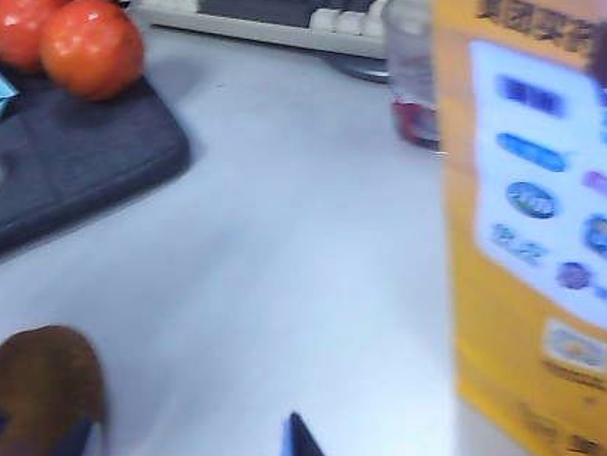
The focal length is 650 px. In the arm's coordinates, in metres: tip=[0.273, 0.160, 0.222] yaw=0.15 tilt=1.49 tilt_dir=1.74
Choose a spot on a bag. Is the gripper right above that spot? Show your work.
Bag: pixel (574, 190)
Where the gripper would land: below the picture
Gap right in the picture ~ 0.089 m
Gap up in the picture ~ 0.087 m
Picture right, in the arm's axes = (cos(yaw), sin(yaw)) = (cos(0.15), sin(0.15)) = (0.989, 0.149)
Picture up, in the arm's axes = (-sin(yaw), cos(yaw)) = (-0.149, 0.989)
Move = gap right * picture right + gap up * picture up = 0.089 * (0.989, 0.149) + 0.087 * (-0.149, 0.989) = (0.075, 0.099) m
Goal = tip + move = (0.273, 0.160) + (0.075, 0.099) = (0.348, 0.259) m
Length of the move = sqrt(0.075**2 + 0.099**2) = 0.124 m
Lined up (within 0.02 m)? 0.124 >= 0.02, so no
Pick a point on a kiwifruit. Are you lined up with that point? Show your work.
Kiwifruit: pixel (46, 396)
Where the gripper would land: below the picture
Gap right in the picture ~ -0.115 m
Gap up in the picture ~ 0.120 m
Picture right, in the arm's axes = (cos(yaw), sin(yaw)) = (cos(0.15), sin(0.15)) = (0.989, 0.149)
Picture up, in the arm's axes = (-sin(yaw), cos(yaw)) = (-0.149, 0.989)
Move = gap right * picture right + gap up * picture up = -0.115 * (0.989, 0.149) + 0.120 * (-0.149, 0.989) = (-0.132, 0.102) m
Goal = tip + move = (0.273, 0.160) + (-0.132, 0.102) = (0.141, 0.262) m
Length of the move = sqrt((-0.132)**2 + 0.102**2) = 0.167 m
Lined up (within 0.02 m)? 0.167 >= 0.02, so no
